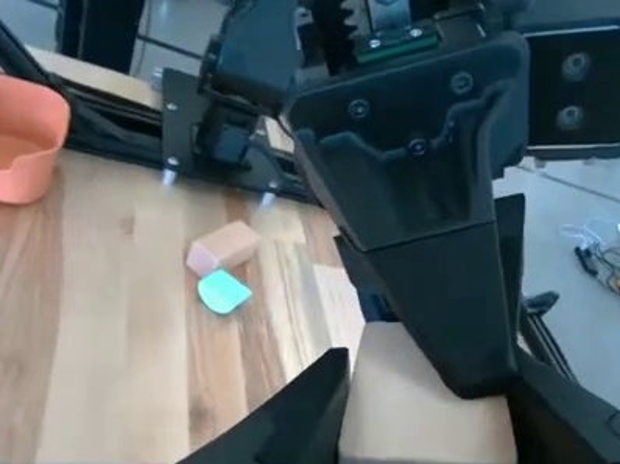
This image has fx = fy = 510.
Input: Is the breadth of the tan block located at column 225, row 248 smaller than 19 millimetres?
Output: No.
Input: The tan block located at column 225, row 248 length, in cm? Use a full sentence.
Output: The longest measurement of the tan block located at column 225, row 248 is around 7.1 centimetres.
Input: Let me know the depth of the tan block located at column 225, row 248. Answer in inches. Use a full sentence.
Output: The camera sees the tan block located at column 225, row 248 at a depth of 18.0 inches.
